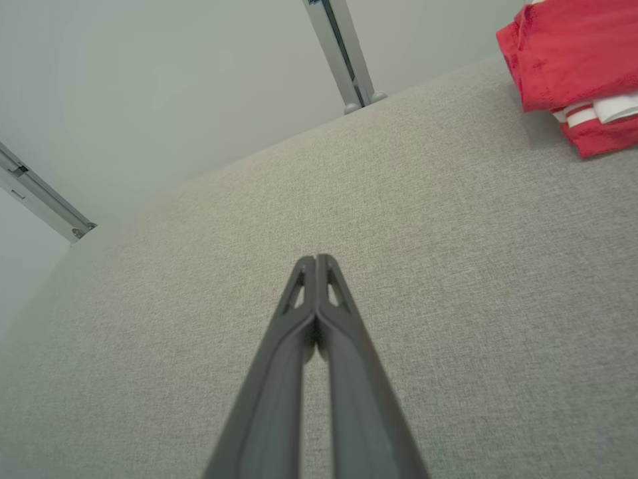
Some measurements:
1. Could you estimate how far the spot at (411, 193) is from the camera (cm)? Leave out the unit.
28.3
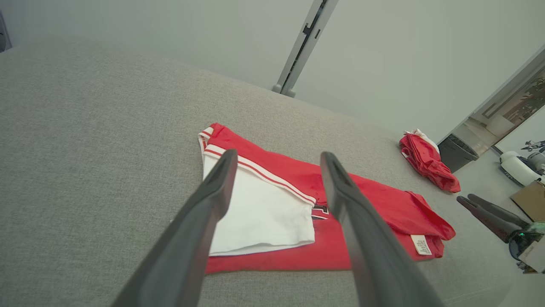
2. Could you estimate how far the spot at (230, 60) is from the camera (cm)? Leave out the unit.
81.9
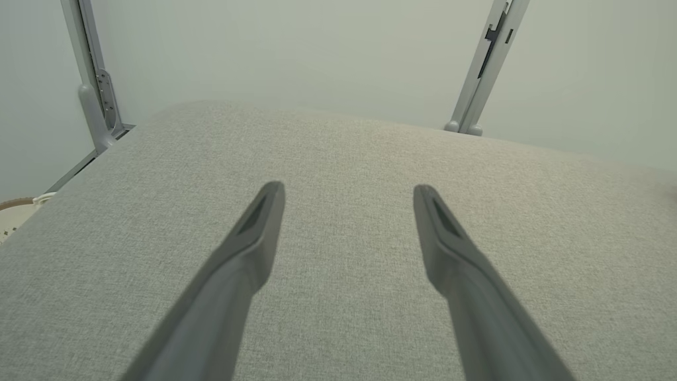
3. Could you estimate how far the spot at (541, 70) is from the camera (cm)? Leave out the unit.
81.5
